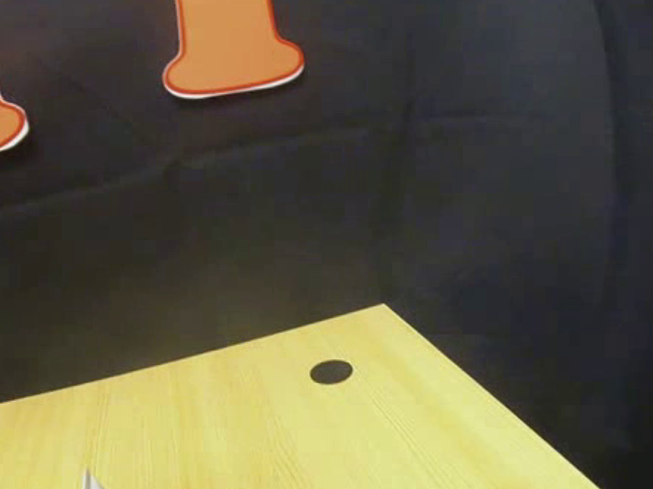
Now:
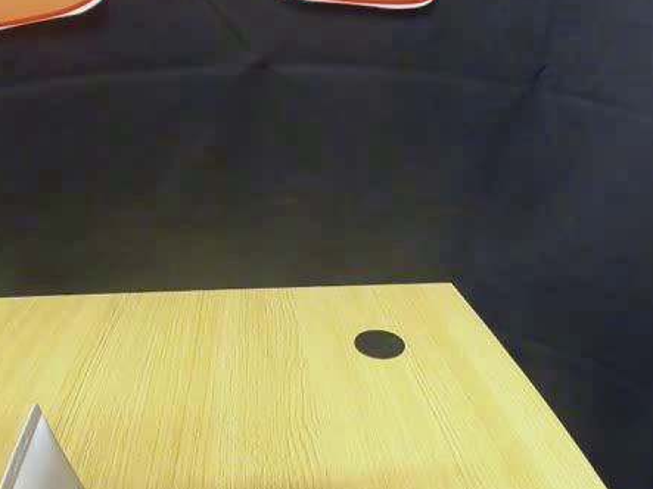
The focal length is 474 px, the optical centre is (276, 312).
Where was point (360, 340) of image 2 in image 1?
[315, 373]
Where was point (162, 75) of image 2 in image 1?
[93, 187]
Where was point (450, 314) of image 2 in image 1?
[388, 332]
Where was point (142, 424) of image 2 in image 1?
[159, 481]
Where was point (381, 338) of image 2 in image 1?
[332, 367]
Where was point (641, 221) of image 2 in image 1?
[535, 212]
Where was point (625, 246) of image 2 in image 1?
[527, 237]
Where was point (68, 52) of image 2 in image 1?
[8, 177]
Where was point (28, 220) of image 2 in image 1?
[8, 329]
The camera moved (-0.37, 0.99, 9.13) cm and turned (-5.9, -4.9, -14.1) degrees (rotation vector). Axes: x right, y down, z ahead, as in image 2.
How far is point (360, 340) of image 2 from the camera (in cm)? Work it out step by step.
Match in image 1: (315, 373)
Lens distortion: too large to triangulate
Estimated depth ≈ 51.0 cm
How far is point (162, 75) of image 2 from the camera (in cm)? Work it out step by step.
Match in image 1: (93, 187)
Lens distortion: too large to triangulate
Estimated depth ≈ 41.7 cm
